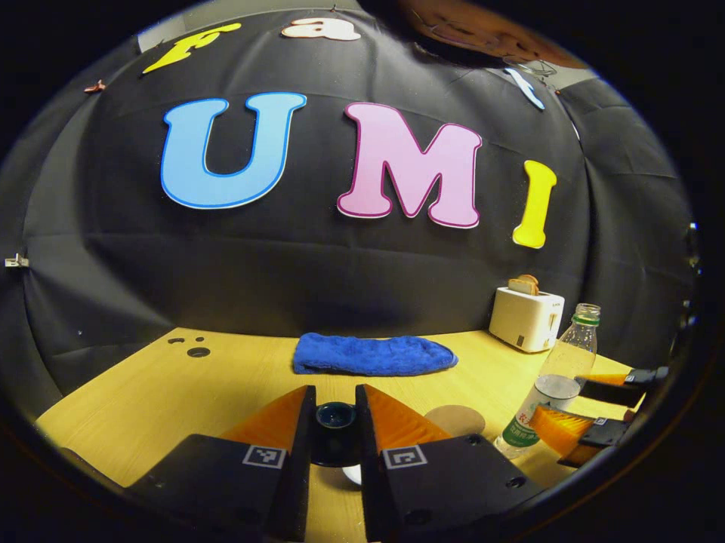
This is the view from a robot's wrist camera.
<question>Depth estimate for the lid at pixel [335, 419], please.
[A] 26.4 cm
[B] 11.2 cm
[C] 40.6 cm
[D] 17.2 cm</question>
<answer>B</answer>
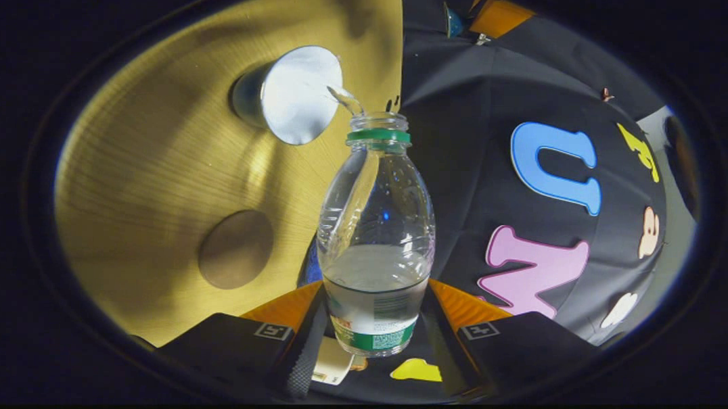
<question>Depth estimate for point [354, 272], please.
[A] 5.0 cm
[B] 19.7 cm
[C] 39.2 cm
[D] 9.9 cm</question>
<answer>D</answer>
